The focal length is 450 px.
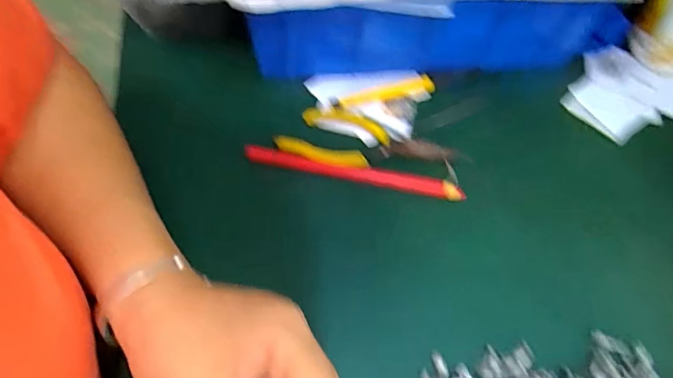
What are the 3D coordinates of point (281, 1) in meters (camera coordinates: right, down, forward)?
(-0.036, -0.122, 0.293)

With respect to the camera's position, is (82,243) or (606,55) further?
(606,55)

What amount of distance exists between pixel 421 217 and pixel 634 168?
0.18 metres

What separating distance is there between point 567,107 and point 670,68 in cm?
10.2

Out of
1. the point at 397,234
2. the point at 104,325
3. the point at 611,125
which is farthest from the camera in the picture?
the point at 611,125

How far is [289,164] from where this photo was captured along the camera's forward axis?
340 millimetres

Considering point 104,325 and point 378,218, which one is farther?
point 378,218

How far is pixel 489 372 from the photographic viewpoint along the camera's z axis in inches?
10.70

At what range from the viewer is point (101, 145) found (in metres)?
0.27

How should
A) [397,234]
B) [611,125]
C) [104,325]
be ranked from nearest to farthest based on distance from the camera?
[104,325] < [397,234] < [611,125]

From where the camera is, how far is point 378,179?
1.095 ft

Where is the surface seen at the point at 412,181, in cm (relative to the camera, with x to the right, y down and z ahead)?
(5.6, -0.6, 33.3)

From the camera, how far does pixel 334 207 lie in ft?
1.11

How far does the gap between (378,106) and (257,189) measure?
0.12m

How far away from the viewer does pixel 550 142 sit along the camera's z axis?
0.36m

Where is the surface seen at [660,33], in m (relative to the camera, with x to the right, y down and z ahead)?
(0.268, -0.129, 0.372)

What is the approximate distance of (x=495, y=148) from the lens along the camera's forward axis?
35.4cm

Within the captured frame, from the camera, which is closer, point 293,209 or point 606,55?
point 293,209

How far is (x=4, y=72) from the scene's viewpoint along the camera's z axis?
0.20 m

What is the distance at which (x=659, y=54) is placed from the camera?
1.253 feet

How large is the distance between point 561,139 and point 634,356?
0.557 feet

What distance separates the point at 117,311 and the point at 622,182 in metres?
0.36

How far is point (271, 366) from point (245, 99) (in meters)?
0.27
